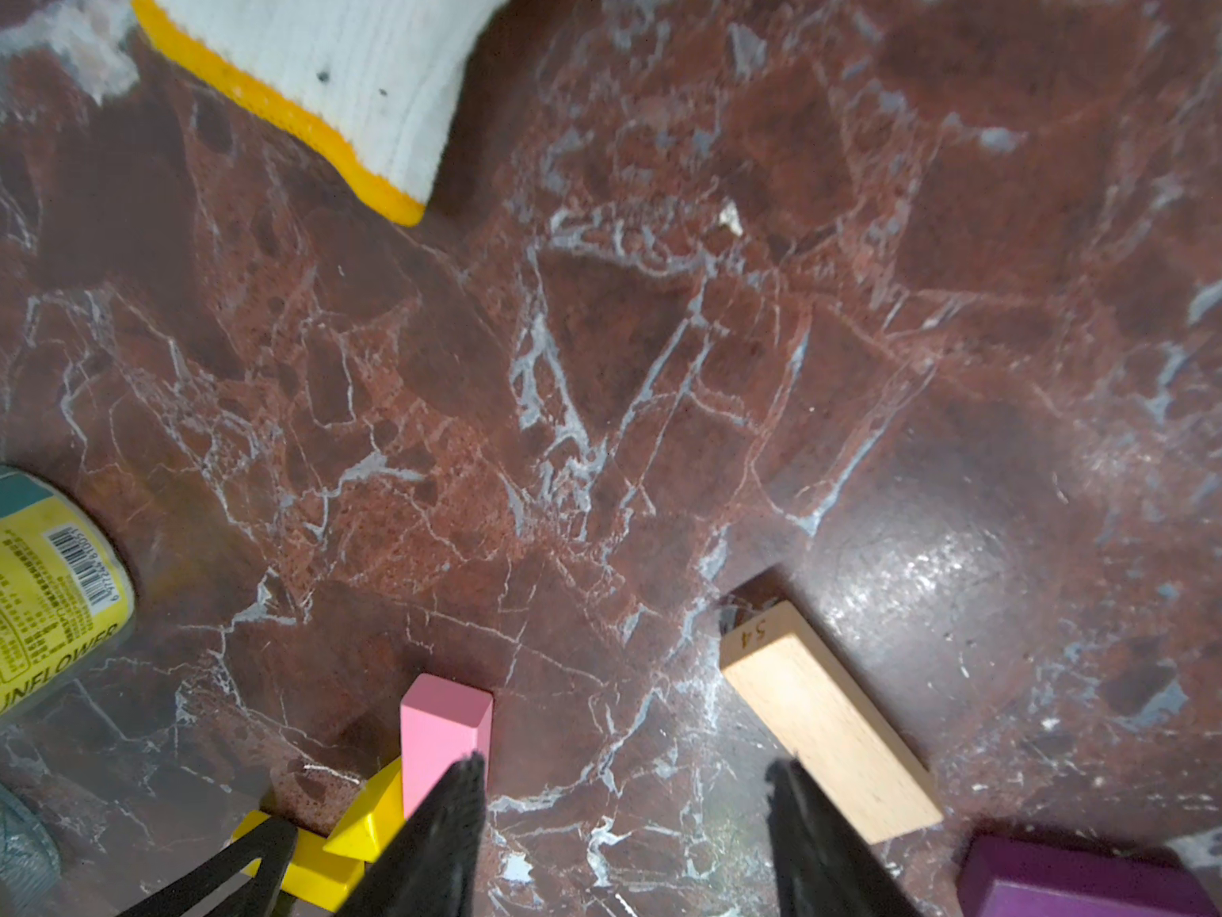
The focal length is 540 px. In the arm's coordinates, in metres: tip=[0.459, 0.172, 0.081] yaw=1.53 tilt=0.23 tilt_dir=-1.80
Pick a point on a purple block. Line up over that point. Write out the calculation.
Purple block: pixel (1043, 899)
Going straight down, the gripper lands at: (681, 558)
Gap right in the picture ≈ 0.115 m
Gap up in the picture ≈ -0.088 m
Picture right, in the arm's axes = (cos(yaw), sin(yaw)) = (cos(1.53), sin(1.53)) = (0.041, 0.999)
Picture up, in the arm's axes = (-sin(yaw), cos(yaw)) = (-0.999, 0.041)
Move = gap right × picture right + gap up × picture up = 0.115 × (0.041, 0.999) + (-0.088) × (-0.999, 0.041) = (0.093, 0.111) m
New position = tip + move = (0.459, 0.172) + (0.093, 0.111) = (0.552, 0.283) m
Distance to move = √(0.093² + 0.111²) = 0.145 m
Lined up to begin with (within 0.02 m)? 0.145 ≥ 0.02, so no
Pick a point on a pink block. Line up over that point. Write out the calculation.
Pink block: pixel (445, 711)
Going straight down, the gripper lands at: (681, 558)
Gap right in the picture ≈ -0.078 m
Gap up in the picture ≈ -0.060 m
Picture right, in the arm's axes = (cos(yaw), sin(yaw)) = (cos(1.53), sin(1.53)) = (0.041, 0.999)
Picture up, in the arm's axes = (-sin(yaw), cos(yaw)) = (-0.999, 0.041)
Move = gap right × picture right + gap up × picture up = -0.078 × (0.041, 0.999) + (-0.060) × (-0.999, 0.041) = (0.057, -0.080) m
New position = tip + move = (0.459, 0.172) + (0.057, -0.080) = (0.516, 0.092) m
Distance to move = √(0.057² + (-0.080)²) = 0.098 m
Lined up to begin with (within 0.02 m)? 0.098 ≥ 0.02, so no
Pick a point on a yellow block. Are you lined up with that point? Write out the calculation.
Yellow block: pixel (372, 820)
Going straight down, the gripper lands at: (681, 558)
Gap right in the picture ≈ -0.105 m
Gap up in the picture ≈ -0.102 m
Picture right, in the arm's axes = (cos(yaw), sin(yaw)) = (cos(1.53), sin(1.53)) = (0.041, 0.999)
Picture up, in the arm's axes = (-sin(yaw), cos(yaw)) = (-0.999, 0.041)
Move = gap right × picture right + gap up × picture up = -0.105 × (0.041, 0.999) + (-0.102) × (-0.999, 0.041) = (0.098, -0.109) m
New position = tip + move = (0.459, 0.172) + (0.098, -0.109) = (0.557, 0.063) m
Distance to move = √(0.098² + (-0.109)²) = 0.147 m
Lined up (within 0.02 m)? 0.147 ≥ 0.02, so no
